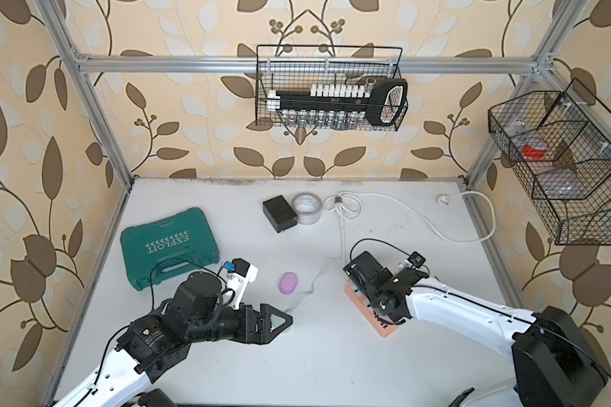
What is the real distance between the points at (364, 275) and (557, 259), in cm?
55.4
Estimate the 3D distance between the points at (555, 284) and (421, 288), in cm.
54.4
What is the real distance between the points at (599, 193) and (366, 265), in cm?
49.9
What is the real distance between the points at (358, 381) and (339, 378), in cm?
4.5
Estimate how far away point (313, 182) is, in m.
1.225
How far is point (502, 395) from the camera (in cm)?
53.2
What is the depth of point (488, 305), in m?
0.515
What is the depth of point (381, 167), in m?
1.227
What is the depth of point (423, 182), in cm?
123.3
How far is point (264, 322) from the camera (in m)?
0.611
